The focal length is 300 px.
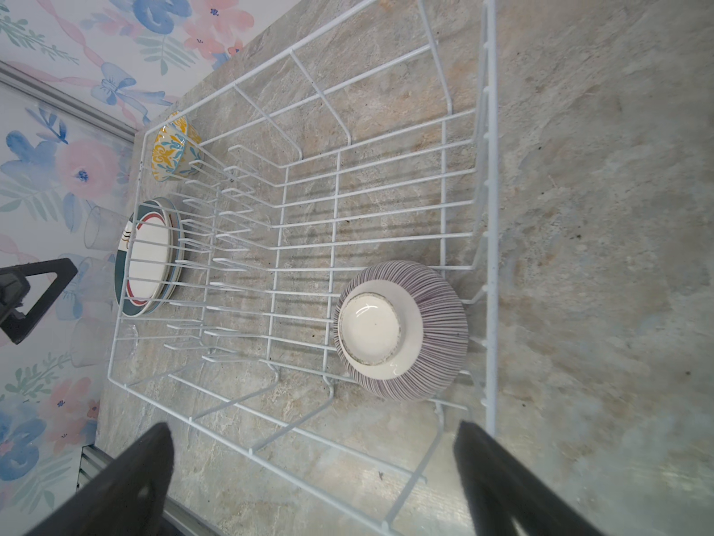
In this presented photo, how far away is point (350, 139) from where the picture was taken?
0.36 metres

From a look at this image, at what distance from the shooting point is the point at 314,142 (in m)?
0.39

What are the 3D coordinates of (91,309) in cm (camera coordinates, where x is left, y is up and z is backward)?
(63.5, -9.3, -63.3)

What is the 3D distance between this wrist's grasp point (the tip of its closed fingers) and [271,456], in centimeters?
31.1

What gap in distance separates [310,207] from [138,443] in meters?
0.33

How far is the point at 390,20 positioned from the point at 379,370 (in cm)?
36.8

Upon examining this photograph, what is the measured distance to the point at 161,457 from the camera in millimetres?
79

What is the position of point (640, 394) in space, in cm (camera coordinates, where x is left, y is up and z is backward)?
(-17.6, -7.5, -21.9)

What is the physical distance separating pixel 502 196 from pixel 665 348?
137mm

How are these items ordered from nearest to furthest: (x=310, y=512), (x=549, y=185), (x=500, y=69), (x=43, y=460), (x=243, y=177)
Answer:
(x=549, y=185), (x=500, y=69), (x=310, y=512), (x=243, y=177), (x=43, y=460)

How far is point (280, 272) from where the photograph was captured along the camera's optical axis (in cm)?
38.5

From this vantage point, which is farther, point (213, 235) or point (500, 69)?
point (213, 235)

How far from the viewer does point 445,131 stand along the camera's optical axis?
0.28 meters

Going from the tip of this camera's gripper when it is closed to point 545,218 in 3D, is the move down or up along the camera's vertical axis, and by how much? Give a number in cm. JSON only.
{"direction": "up", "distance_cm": 8.7}

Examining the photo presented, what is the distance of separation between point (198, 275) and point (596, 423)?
502 mm

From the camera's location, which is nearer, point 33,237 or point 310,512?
point 310,512

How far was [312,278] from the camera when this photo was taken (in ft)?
1.17

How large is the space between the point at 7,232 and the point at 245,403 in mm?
625

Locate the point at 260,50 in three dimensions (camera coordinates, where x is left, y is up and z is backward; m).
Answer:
(0.163, 0.339, -0.481)

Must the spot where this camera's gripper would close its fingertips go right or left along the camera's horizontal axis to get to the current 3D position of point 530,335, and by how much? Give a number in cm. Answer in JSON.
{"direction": "right", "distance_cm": 14.4}

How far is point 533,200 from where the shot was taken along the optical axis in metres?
0.26

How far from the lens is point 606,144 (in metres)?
0.25

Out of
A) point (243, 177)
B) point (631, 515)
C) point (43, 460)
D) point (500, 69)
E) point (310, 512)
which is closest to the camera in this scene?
point (631, 515)

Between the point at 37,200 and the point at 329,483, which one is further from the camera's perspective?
the point at 37,200

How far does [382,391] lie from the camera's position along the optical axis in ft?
0.77

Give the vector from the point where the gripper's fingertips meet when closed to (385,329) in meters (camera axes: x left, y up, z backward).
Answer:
(-0.033, 0.010, -0.122)

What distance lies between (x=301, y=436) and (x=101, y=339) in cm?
63.7
